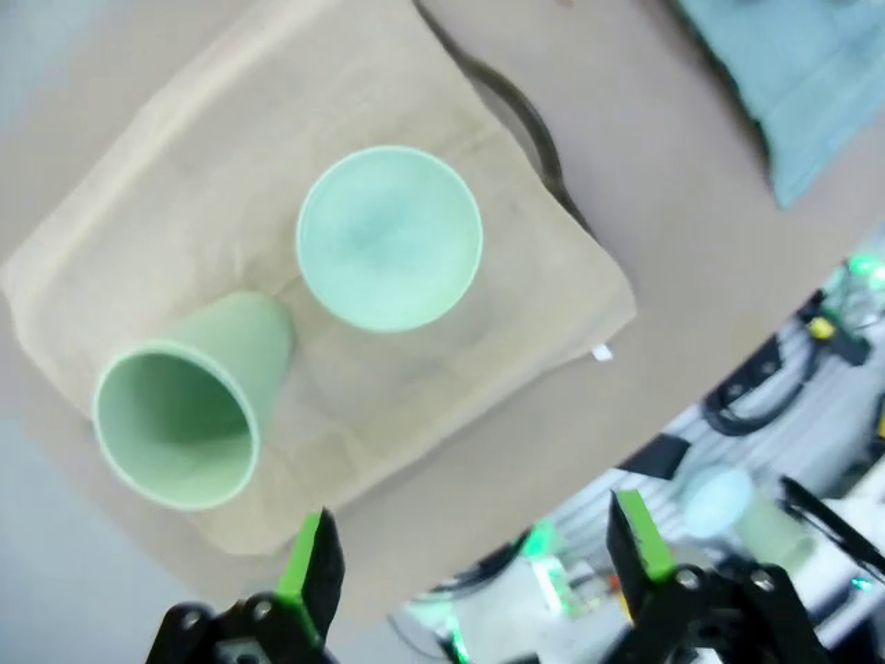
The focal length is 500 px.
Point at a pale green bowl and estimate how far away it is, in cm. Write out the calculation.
Position in the image: (389, 238)
Edges: (296, 239), (481, 239)
Size in pixels = 481 - 296 = 185 px
Physical size ≈ 11.4 cm
Depth = focal length × physical size / size in pixels = 500 × 11.4 / 185 = 30.8 cm
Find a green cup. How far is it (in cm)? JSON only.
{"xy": [183, 404], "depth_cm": 27.7}
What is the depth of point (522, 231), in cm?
35.2
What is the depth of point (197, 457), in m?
0.258
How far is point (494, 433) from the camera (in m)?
0.413
